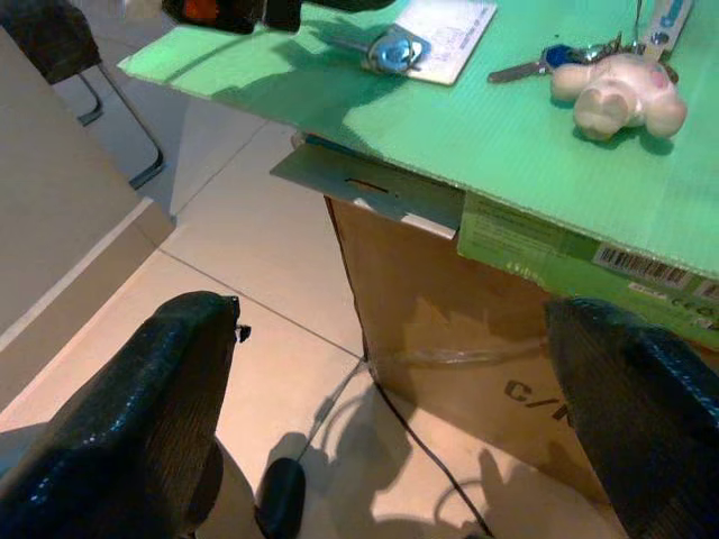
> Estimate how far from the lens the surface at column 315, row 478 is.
About 69.0 cm
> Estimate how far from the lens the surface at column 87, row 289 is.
About 88.8 cm
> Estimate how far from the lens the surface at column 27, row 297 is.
About 81.5 cm
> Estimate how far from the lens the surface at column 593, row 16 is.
About 23.0 cm
